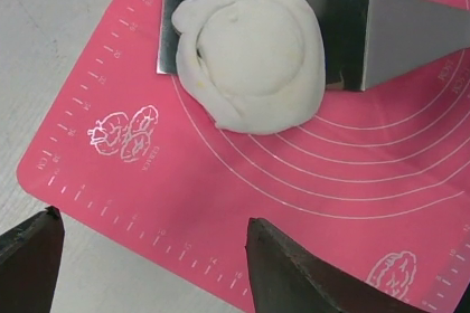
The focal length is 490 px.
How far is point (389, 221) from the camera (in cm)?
32.1
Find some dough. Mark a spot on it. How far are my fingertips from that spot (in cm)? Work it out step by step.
Where the fingertips would meet: at (151, 226), depth ~ 14.9 cm
Dough: at (252, 67), depth ~ 28.6 cm
Forward = object depth - fingertip depth = 28.6 - 14.9 = 13.7 cm
Right of the fingertips ~ 5.5 cm
Down from the fingertips ~ -7.8 cm
Distance = sqrt(forward**2 + right**2 + down**2) = sqrt(13.7**2 + 5.5**2 + (-7.8)**2) = 16.7 cm
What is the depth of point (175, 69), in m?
0.309
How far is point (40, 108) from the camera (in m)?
0.307
